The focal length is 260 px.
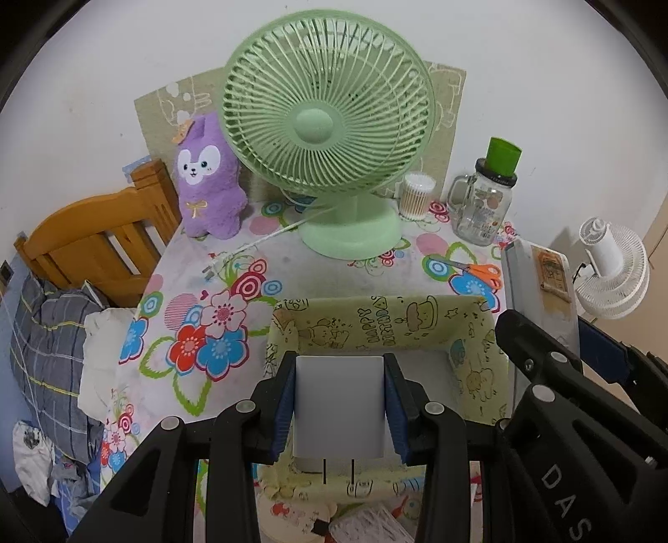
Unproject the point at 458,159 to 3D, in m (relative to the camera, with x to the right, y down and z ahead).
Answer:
(0.237, -0.259, 0.413)

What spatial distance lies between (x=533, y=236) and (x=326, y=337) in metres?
0.674

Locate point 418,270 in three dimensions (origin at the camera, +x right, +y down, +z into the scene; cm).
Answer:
(11.9, -3.2, 36.4)

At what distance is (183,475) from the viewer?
48 mm

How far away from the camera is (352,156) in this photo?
8.43 inches

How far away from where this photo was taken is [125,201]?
39.5 cm

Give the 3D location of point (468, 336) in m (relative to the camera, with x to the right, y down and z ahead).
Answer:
(0.131, 0.044, 0.229)

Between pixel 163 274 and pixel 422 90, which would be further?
pixel 163 274

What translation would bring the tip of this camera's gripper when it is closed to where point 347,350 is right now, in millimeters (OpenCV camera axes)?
(11, 28, 141)

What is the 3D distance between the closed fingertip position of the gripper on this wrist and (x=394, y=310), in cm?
10.7

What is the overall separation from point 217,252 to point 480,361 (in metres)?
0.406

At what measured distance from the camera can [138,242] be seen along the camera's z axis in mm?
495

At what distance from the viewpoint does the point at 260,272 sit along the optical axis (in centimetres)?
36.7

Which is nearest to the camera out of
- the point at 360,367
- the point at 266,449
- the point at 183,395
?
the point at 266,449

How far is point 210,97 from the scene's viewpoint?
0.982 ft

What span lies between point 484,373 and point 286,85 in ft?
0.995

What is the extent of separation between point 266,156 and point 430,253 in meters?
0.282

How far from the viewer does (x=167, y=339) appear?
0.972 ft

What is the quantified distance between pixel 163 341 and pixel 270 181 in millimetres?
258

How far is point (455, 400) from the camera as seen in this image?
0.792ft

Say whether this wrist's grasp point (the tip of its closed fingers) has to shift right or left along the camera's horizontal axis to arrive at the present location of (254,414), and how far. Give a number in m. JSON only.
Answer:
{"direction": "left", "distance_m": 0.025}

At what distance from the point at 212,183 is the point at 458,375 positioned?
1.411 feet

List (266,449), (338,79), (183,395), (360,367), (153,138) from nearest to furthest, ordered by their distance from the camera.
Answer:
(266,449) < (360,367) < (338,79) < (183,395) < (153,138)

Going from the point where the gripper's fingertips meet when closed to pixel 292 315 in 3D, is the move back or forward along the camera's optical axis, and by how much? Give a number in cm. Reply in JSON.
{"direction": "forward", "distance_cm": 9.0}

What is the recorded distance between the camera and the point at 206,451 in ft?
0.204

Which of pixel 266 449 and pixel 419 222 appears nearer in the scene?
pixel 266 449

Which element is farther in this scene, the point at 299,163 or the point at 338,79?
the point at 299,163
